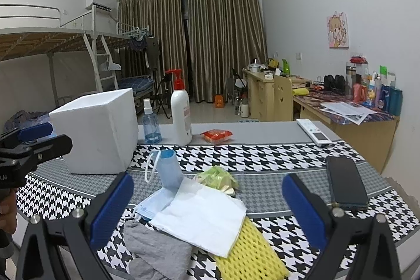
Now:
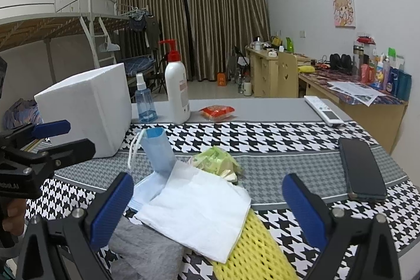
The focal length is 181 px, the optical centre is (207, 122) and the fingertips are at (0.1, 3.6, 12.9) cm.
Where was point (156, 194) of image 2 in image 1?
[167, 205]
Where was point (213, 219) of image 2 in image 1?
[216, 224]
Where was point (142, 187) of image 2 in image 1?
[153, 200]
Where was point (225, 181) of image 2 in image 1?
[225, 195]
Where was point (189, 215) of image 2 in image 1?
[195, 221]
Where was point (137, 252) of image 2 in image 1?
[153, 251]
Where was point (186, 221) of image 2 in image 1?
[193, 226]
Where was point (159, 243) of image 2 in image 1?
[172, 243]
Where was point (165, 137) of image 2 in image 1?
[175, 157]
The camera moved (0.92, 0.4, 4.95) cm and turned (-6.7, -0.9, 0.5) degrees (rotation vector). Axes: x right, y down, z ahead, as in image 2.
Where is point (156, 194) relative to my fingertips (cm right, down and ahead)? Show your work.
In image 1: (167, 205)
Lens distortion: significant, but it mostly cancels in the depth
With the camera's turn undone = (167, 205) rotated by (6.7, 0.9, -0.5) degrees = (172, 181)
Shift in x = 172 - 156 = 16 px
Pixels from centre = 172 - 207 = -35 px
Depth = (focal length * move right - pixels from centre * move ahead) / shift = (181 * 0.92 - (-35) * 4.95) / 16 = (166.52 - (-173.25)) / 16 = 339.77 / 16 = 21.2 cm
Right of the camera ~ -6.5 cm
Down from the camera ~ 9.2 cm
Offset = (right, down, depth) - fingertips = (-6.5, 9.2, 21.2) - (0.1, 3.6, 12.9) = (-6.6, 5.6, 8.3) cm
Is that point where the fingertips would close? no
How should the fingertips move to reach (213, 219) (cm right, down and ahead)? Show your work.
In image 1: (216, 224)
Lens distortion: too large to triangulate
Depth ~ 17.1 cm
Right of the camera ~ 0.6 cm
Down from the camera ~ 10.2 cm
Offset = (right, down, depth) - fingertips = (0.6, 10.2, 17.1) - (0.1, 3.6, 12.9) = (0.5, 6.6, 4.2) cm
Is that point where the fingertips would close? no
